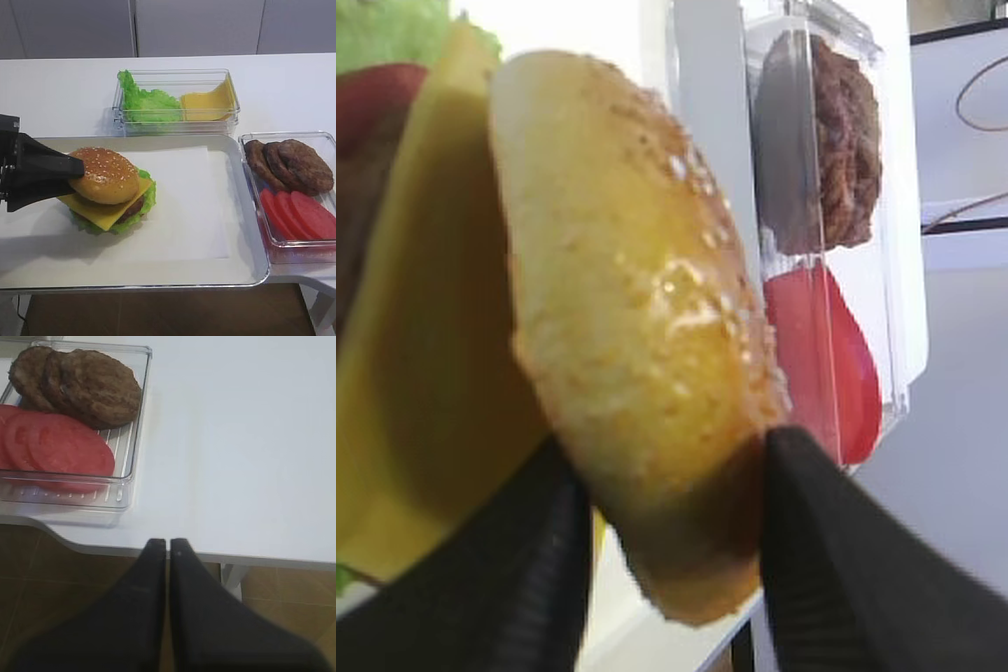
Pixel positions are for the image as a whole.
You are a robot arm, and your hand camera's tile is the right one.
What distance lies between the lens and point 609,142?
108 mm

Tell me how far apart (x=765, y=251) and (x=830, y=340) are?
0.04 metres

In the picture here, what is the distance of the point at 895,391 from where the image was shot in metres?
0.45

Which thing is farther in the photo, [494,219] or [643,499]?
[494,219]

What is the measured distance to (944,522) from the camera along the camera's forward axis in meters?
1.67

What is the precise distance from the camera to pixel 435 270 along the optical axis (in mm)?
125

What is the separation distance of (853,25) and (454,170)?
29.4cm

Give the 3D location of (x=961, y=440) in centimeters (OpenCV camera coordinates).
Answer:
(54.9, 19.7, 163.8)

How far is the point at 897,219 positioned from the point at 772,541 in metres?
0.57

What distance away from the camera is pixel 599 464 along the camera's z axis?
0.10 metres

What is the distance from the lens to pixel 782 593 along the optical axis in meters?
0.11

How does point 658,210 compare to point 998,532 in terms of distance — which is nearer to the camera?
point 658,210

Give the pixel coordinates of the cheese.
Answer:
(410, 401)

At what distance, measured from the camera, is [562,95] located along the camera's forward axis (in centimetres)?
11.0

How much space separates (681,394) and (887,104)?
583 mm

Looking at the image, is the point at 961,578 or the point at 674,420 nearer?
the point at 961,578

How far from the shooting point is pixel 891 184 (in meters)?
0.65

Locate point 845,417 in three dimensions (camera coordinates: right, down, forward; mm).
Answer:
(66, 31, 325)
